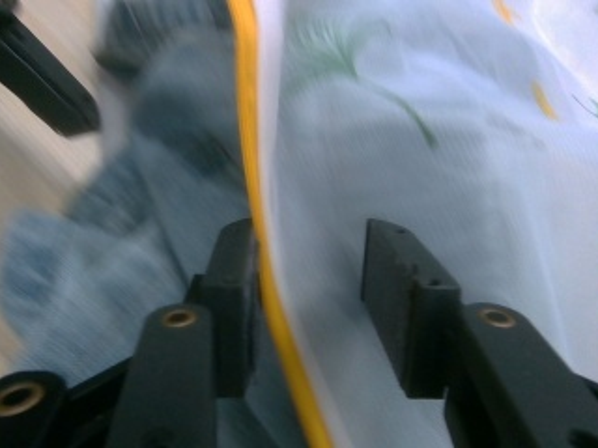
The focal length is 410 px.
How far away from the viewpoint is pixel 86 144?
186mm

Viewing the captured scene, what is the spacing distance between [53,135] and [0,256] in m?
0.061

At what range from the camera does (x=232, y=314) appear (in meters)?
0.073

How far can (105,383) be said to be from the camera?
0.060 meters

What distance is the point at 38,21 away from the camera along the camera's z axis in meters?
0.200

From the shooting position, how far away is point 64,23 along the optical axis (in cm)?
20.5

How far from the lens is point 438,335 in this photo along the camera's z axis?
75 mm

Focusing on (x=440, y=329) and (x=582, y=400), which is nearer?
(x=582, y=400)

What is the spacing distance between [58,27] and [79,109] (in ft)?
0.302

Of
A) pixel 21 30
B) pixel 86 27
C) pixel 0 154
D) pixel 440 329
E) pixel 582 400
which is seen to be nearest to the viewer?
pixel 582 400

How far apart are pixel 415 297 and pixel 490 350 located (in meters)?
0.016

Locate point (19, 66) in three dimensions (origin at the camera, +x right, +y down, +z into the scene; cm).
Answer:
(-9.5, -5.4, 13.1)

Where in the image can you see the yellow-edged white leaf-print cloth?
[456, 159]

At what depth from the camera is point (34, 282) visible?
0.153m

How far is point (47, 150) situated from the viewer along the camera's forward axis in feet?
0.589

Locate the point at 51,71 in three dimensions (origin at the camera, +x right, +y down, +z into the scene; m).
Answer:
(-0.087, -0.054, 0.137)

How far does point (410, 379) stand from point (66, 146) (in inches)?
7.08

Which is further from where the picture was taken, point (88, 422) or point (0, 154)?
point (0, 154)
